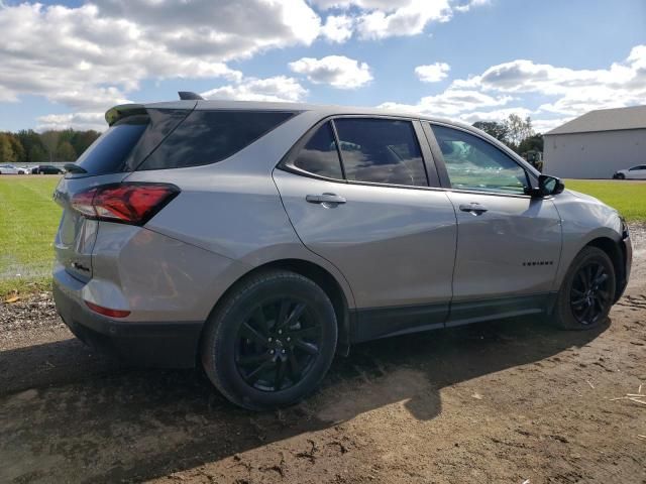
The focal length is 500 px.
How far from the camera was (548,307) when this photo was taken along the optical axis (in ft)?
14.5

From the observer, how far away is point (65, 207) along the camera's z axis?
3.07 meters

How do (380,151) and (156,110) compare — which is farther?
(380,151)

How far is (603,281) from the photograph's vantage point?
468 cm

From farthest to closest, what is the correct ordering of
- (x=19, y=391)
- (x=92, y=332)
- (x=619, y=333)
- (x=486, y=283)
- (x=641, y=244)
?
(x=641, y=244) > (x=619, y=333) > (x=486, y=283) > (x=19, y=391) > (x=92, y=332)

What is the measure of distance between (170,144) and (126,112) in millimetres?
566

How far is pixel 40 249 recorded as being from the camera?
27.0 feet

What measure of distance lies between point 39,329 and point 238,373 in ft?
8.24

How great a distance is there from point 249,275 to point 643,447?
7.63 ft

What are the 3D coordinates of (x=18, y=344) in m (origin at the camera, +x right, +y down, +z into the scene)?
(-2.43, 0.82, 4.03)

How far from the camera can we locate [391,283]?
11.0 feet

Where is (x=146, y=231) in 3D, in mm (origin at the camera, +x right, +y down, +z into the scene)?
(-907, -55, 2596)

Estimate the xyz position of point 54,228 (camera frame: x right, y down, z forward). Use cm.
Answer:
(-579, -29, 1085)

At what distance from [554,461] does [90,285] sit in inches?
102

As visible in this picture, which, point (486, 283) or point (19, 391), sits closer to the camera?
point (19, 391)

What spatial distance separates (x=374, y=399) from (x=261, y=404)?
2.41 ft

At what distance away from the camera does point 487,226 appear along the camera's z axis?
375 centimetres

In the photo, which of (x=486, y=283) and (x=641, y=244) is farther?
(x=641, y=244)

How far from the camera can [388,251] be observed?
326 centimetres

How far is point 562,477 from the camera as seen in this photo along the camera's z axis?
8.01 ft

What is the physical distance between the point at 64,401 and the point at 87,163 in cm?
146

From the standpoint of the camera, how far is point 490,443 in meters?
2.72

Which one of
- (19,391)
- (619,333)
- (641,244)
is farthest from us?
(641,244)
